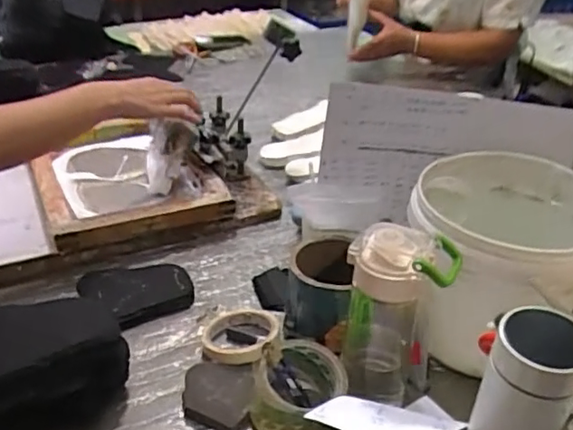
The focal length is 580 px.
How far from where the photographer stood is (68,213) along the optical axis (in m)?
0.81

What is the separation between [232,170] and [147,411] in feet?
1.64

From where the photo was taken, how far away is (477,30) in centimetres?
133.7

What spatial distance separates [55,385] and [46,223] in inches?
12.76

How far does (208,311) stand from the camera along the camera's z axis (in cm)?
73.8

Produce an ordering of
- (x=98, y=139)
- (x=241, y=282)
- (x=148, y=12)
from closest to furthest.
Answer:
(x=241, y=282) → (x=98, y=139) → (x=148, y=12)

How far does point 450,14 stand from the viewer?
147.7 centimetres

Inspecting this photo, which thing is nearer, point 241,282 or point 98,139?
point 241,282

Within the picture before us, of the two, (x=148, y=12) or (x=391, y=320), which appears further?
(x=148, y=12)

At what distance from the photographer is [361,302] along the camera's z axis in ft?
2.08

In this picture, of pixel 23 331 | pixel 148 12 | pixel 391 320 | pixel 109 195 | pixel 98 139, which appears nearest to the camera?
pixel 23 331

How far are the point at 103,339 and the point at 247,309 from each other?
20.2cm

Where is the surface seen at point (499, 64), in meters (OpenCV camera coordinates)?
(0.536, -0.378, 1.479)

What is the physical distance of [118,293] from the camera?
74.5cm

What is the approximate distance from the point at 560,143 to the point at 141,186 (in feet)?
1.98

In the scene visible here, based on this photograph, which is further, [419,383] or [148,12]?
[148,12]

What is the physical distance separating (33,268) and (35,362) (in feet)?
0.89

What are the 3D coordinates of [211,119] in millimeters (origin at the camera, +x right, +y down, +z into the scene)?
(-135, -170, 1050)

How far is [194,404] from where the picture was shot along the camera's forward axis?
0.61 metres

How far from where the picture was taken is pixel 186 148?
0.89m

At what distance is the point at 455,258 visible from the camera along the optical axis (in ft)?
1.73

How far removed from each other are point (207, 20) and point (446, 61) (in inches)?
25.69

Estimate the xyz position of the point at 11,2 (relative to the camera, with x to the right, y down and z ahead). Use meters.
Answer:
(-0.661, -0.510, 1.415)
